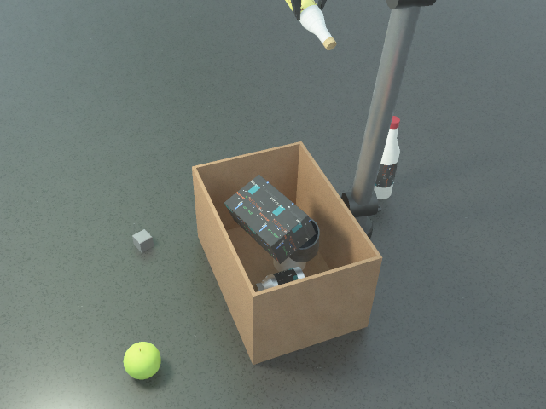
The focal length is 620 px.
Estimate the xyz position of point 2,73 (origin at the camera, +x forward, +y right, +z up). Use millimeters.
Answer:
(2003, -875, 423)

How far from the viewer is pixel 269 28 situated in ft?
7.42

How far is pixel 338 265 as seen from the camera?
137.0 cm

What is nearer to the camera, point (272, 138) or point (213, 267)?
point (213, 267)

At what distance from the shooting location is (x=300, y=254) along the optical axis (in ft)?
4.27

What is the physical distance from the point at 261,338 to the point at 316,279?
0.554 ft

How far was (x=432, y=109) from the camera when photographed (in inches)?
75.15

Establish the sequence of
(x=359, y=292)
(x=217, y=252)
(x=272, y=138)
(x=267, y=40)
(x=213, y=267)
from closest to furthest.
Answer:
(x=359, y=292) < (x=217, y=252) < (x=213, y=267) < (x=272, y=138) < (x=267, y=40)

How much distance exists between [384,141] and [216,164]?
36.6 centimetres

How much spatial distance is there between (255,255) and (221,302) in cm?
15.4

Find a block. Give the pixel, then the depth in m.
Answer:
[142,240], 1.437 m

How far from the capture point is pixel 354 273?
1164 mm

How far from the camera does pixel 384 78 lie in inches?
45.14

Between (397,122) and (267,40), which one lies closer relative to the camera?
(397,122)

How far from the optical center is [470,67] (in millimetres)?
2093

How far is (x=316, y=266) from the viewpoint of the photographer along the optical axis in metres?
1.43

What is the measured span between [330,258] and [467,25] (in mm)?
1340

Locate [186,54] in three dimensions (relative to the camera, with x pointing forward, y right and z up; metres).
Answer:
(2.117, -0.296, 0.514)
